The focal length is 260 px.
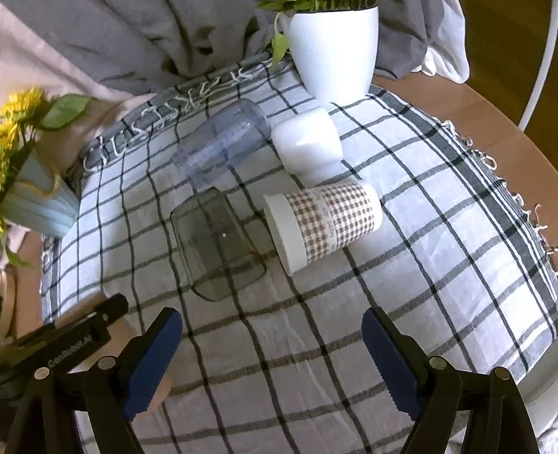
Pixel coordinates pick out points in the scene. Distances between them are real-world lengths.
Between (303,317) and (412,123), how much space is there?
28.9 centimetres

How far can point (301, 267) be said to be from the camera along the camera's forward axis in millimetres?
204

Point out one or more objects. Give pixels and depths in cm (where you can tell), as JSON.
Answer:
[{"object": "checked paper cup", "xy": [326, 220], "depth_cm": 19.5}, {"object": "white cup", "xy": [306, 143], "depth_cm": 24.9}, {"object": "clear tumbler", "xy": [222, 143]}, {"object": "white plant pot", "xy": [331, 53], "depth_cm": 26.9}, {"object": "pink cup", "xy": [161, 390]}]

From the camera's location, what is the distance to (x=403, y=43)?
12.43 inches

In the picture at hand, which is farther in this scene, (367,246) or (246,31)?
(246,31)

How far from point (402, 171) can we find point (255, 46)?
0.35 meters

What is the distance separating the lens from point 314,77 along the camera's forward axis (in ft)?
1.06

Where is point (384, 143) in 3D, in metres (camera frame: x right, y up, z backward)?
(0.133, 0.107, -0.292)

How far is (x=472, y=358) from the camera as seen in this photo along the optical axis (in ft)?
0.52

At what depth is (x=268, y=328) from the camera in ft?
0.71

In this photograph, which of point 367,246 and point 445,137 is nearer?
point 367,246

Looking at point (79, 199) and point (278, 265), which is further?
point (79, 199)

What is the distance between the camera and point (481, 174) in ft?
0.79

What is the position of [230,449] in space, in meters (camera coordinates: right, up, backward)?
(-0.042, -0.200, -0.163)

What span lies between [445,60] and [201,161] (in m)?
0.48

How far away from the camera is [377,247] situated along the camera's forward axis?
0.23m

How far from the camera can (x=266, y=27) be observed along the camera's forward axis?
37.8 cm

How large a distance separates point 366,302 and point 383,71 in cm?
39.7
